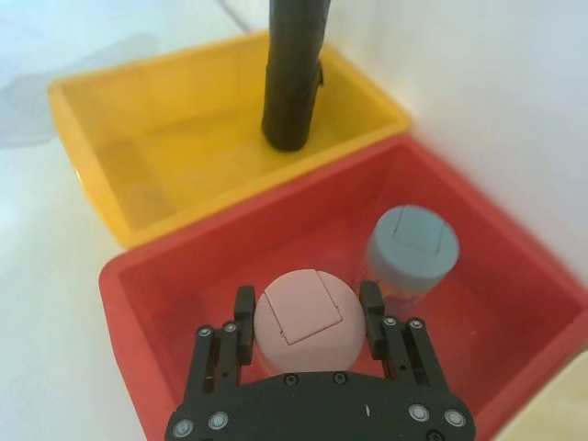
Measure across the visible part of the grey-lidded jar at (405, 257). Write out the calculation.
Physical span ≈ 4.6 cm
Edge pixels: (375, 227), (434, 286)
Span in pixels = √((434 − 375)² + (286 − 227)²) = 83 px
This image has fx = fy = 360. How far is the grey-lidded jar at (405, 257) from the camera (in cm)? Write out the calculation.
Depth = focal length × physical span / span in pixels = 360 × 4.6 / 83 = 20.0 cm
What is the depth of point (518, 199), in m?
0.243
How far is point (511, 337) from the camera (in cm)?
24.8
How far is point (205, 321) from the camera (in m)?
0.248
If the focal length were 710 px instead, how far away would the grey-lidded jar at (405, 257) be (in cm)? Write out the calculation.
Depth = focal length × physical span / span in pixels = 710 × 4.6 / 83 = 39.3 cm
